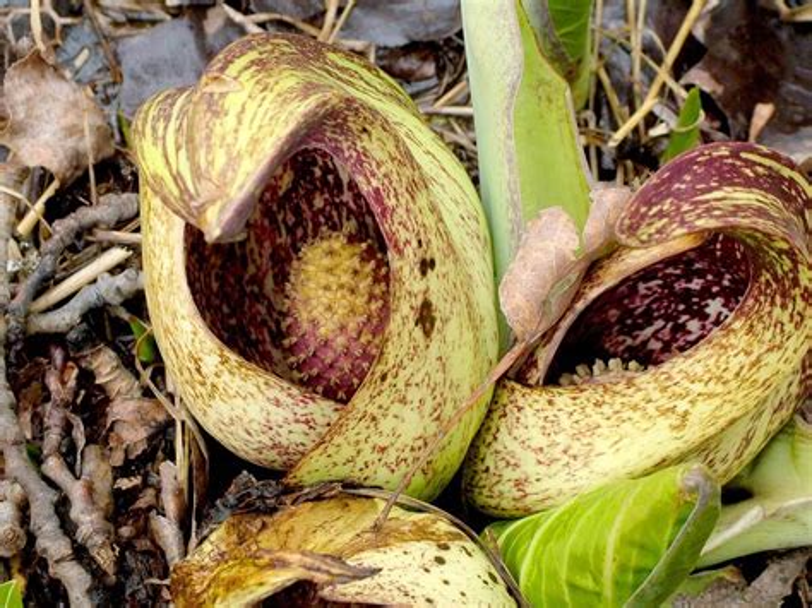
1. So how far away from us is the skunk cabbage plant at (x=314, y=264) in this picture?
41.7 centimetres
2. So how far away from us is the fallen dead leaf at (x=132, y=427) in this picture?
44.8 centimetres
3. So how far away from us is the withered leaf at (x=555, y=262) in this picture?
38.2 centimetres
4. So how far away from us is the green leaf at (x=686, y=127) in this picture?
47.4 centimetres
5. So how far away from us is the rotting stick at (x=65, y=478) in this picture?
42.9 centimetres
